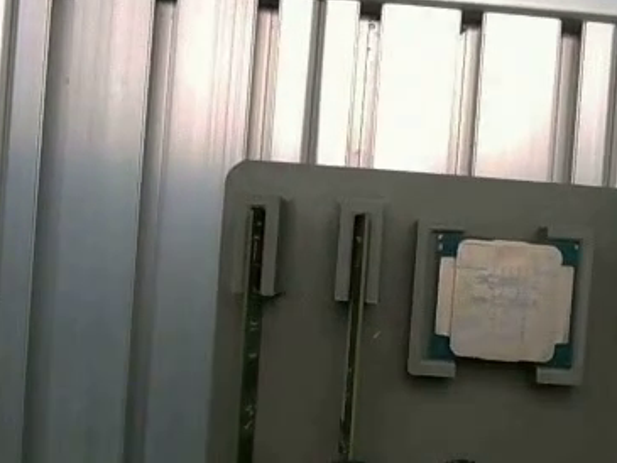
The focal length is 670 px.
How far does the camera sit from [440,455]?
0.802ft

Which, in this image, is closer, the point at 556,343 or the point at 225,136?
the point at 556,343

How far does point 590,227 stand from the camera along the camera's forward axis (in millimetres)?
247

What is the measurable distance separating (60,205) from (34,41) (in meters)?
0.064

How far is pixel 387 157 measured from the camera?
25.8cm

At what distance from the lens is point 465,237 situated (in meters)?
0.238

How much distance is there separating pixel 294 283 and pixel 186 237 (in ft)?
0.150

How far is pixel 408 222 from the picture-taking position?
0.824 ft

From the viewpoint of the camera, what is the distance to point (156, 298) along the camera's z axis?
0.260m

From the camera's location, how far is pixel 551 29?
10.17 inches

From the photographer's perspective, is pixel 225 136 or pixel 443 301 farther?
pixel 225 136

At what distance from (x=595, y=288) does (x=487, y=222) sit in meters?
0.049

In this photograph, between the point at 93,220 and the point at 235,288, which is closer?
the point at 235,288

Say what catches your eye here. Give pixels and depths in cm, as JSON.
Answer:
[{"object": "processor", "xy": [506, 301], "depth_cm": 23.4}, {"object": "holder", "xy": [318, 213], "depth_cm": 25.4}, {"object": "ram", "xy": [354, 348], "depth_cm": 23.2}]

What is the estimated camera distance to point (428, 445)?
245mm

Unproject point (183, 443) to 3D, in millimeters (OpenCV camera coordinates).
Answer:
(-48, 82, 256)

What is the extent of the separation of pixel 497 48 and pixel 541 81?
0.071 ft

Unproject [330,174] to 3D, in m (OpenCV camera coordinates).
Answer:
(0.009, -0.021, 0.255)
